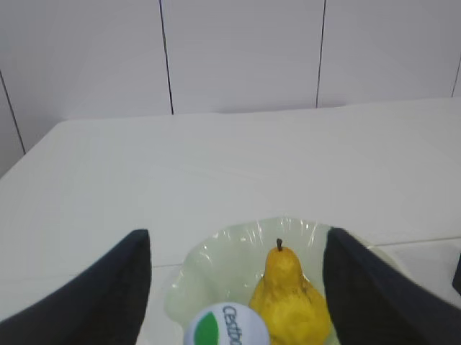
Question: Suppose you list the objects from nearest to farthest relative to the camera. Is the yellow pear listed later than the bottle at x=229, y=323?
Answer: yes

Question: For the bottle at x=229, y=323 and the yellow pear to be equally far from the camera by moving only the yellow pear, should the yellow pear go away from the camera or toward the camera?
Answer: toward the camera

